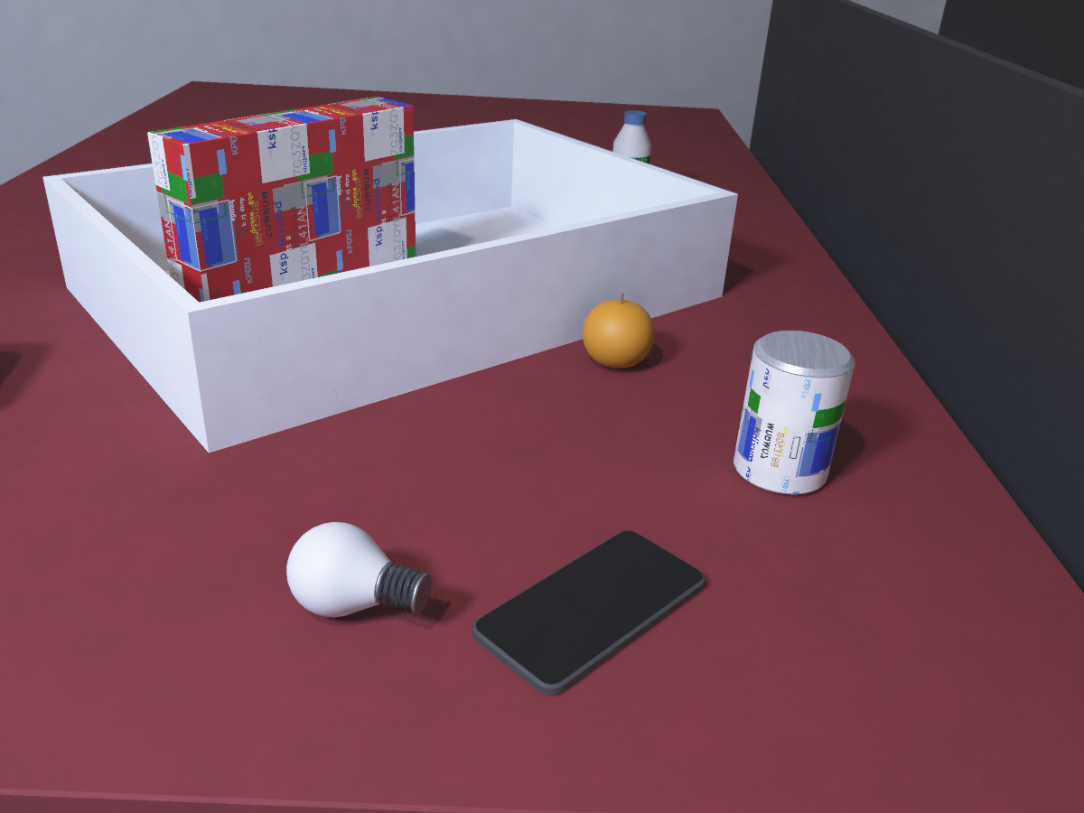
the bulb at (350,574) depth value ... 21 inches.
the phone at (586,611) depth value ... 23 inches.
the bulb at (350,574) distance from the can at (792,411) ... 13 inches.
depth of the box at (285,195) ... 34 inches.
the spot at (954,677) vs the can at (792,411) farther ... The can at (792,411).
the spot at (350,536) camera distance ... 22 inches.
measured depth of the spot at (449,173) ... 48 inches.
